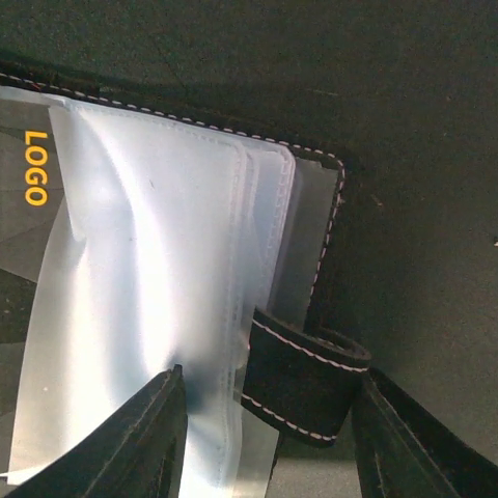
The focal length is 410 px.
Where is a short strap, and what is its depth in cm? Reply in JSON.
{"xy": [304, 376], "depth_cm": 7.9}
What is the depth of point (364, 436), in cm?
8.5
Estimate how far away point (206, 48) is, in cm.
8.8
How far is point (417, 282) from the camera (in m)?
0.10
